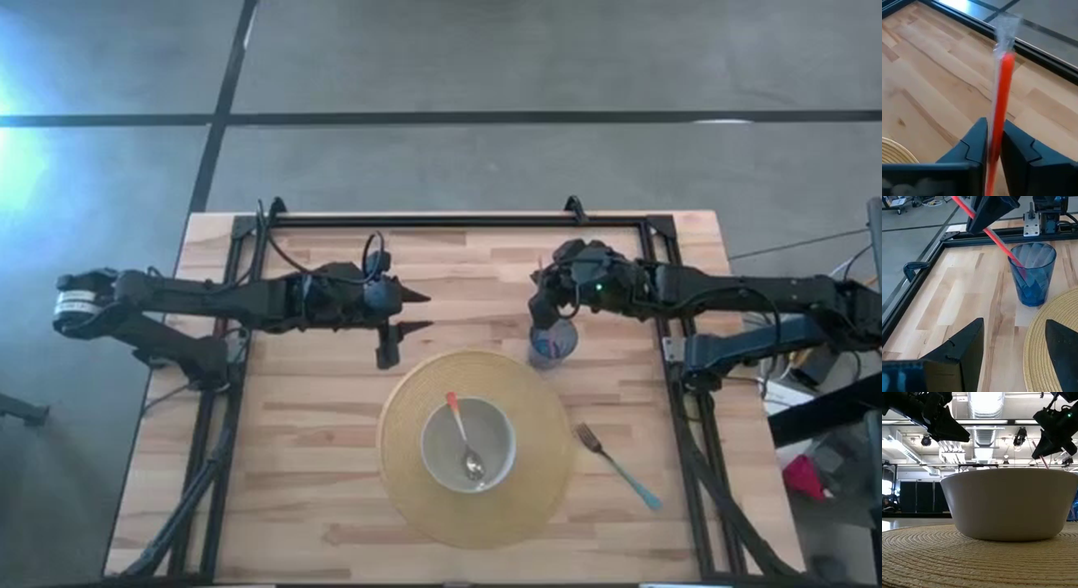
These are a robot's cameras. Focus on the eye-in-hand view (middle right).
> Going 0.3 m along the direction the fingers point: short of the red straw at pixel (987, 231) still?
no
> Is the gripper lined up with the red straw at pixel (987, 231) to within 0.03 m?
no
